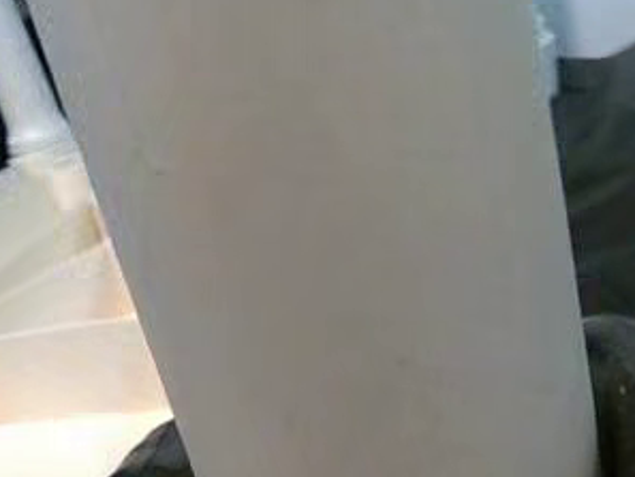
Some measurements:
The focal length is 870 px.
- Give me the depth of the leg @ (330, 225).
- 57 mm.
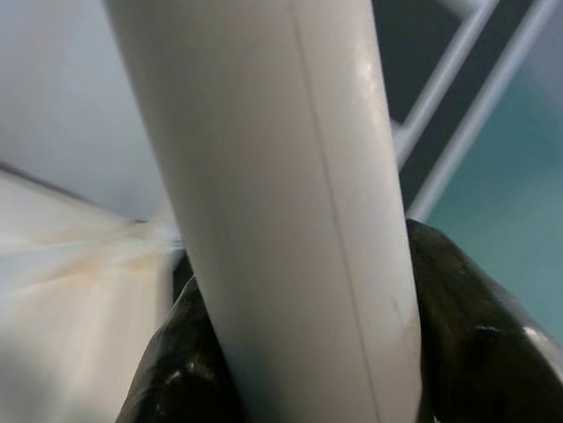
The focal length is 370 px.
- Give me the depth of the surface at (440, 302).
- 61 mm.
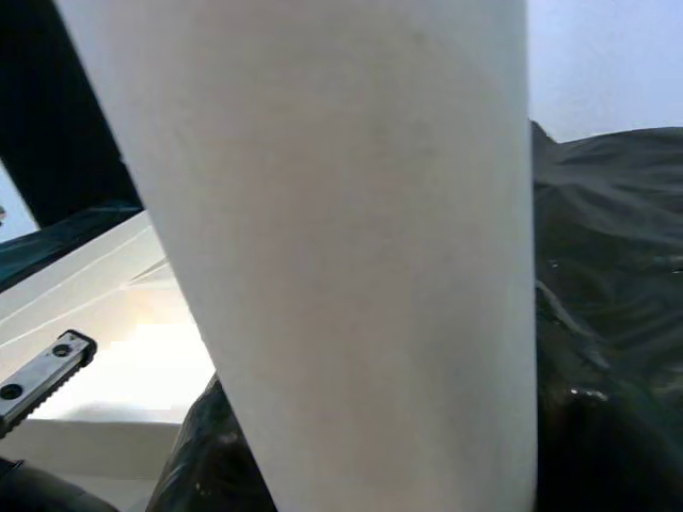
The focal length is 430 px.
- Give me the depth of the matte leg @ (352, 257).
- 57 mm.
